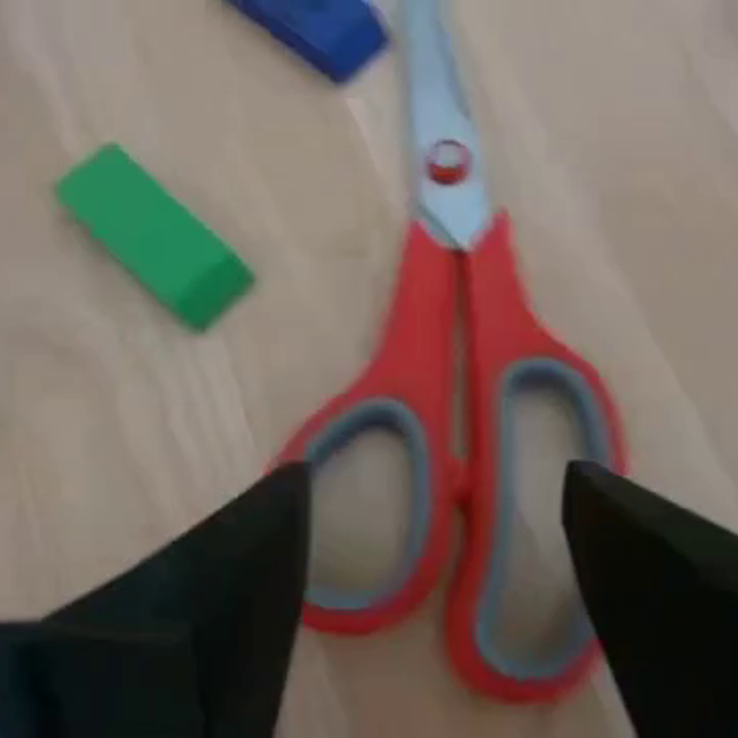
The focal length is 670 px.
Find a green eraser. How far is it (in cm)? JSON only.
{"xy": [179, 259], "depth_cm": 14.8}
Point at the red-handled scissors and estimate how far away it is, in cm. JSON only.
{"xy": [458, 257], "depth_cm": 15.1}
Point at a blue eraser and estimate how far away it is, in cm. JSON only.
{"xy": [343, 33], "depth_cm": 17.0}
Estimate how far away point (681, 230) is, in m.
0.162
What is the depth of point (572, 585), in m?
0.134
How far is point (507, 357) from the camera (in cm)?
13.9
